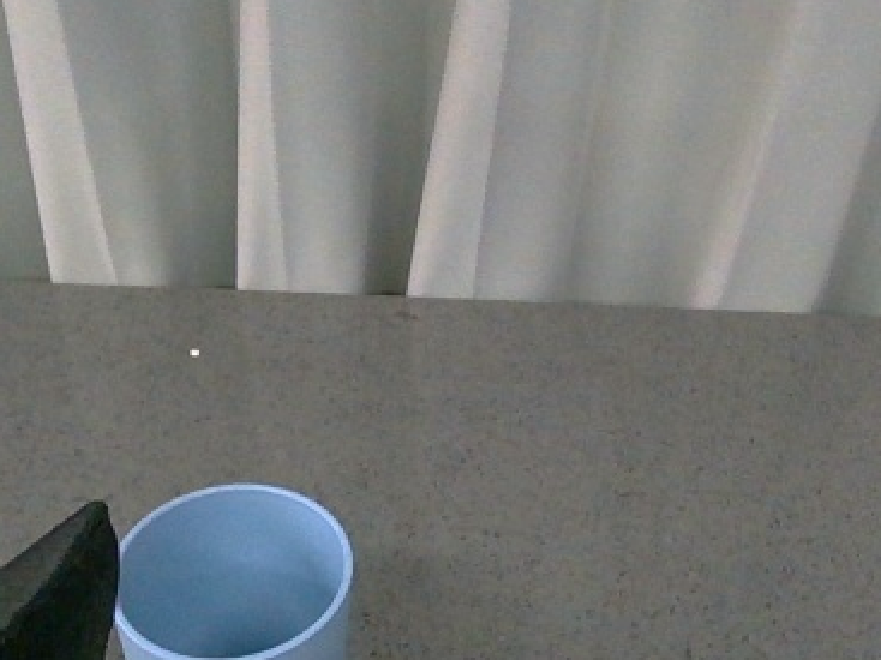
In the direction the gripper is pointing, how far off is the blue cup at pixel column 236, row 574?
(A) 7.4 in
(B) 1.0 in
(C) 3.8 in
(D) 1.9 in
(A) 7.4 in
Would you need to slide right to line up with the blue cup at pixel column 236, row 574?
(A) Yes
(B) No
(B) No
